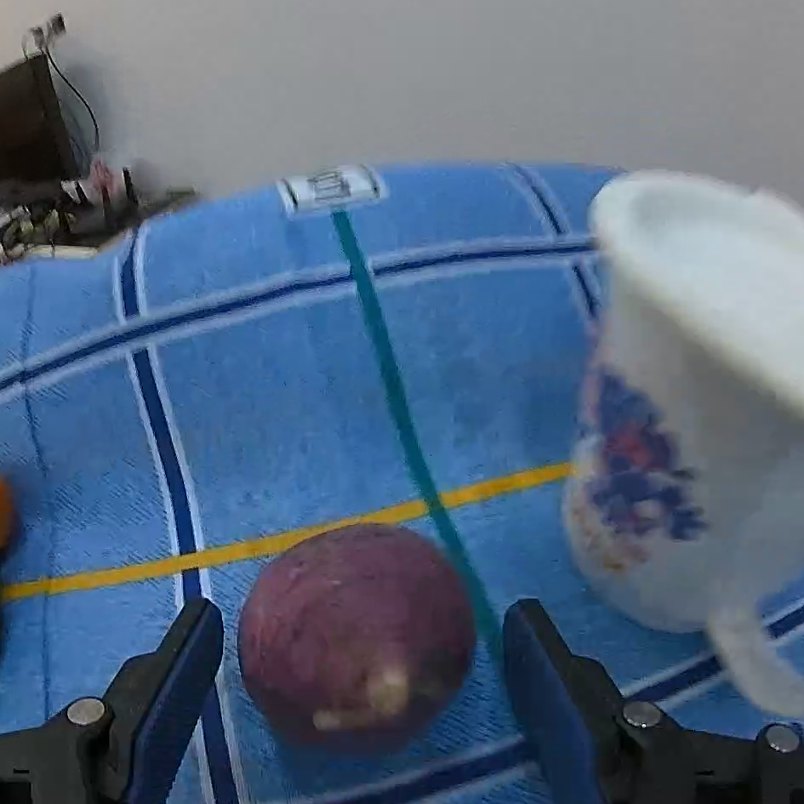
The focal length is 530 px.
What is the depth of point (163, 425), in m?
0.164
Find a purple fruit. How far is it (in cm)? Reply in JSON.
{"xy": [355, 639], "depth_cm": 8.9}
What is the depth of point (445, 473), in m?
0.169
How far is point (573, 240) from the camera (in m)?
0.173
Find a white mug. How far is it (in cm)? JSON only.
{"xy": [738, 430], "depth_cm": 6.9}
